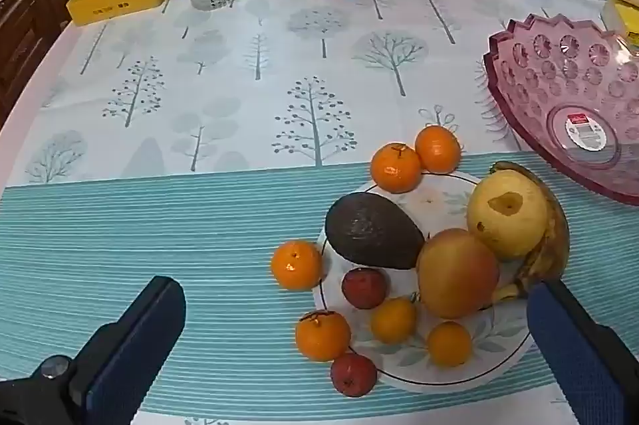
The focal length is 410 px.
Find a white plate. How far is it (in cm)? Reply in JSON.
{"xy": [437, 205], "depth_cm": 36.6}
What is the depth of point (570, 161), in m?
0.388
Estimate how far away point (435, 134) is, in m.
0.365
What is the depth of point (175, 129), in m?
0.425
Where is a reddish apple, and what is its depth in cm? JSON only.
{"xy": [355, 372], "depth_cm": 25.5}
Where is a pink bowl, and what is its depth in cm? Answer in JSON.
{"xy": [606, 115], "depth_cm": 42.8}
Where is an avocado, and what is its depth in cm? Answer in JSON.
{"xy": [366, 226], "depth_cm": 30.3}
